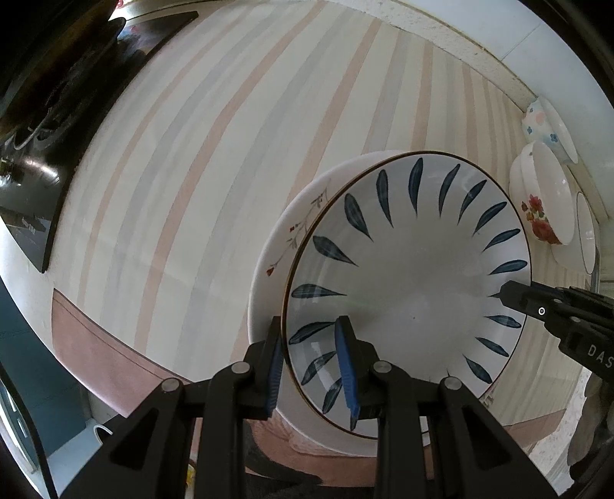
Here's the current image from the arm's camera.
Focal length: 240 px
Prompt: Order the spot at (337,407) and the spot at (132,121) by distance to the camera: which is closest?
a. the spot at (337,407) b. the spot at (132,121)
Response: a

Prompt: Order the spot at (155,332) and the spot at (307,235) by distance to the camera: which is closest?
a. the spot at (307,235) b. the spot at (155,332)
Response: a

Prompt: Order the spot at (314,63) and the spot at (382,245) by distance to the camera: which is closest?
a. the spot at (382,245) b. the spot at (314,63)
Response: a

Prompt: Estimate depth: the spot at (243,308).
a. 5.5 in b. 10.6 in
Response: a

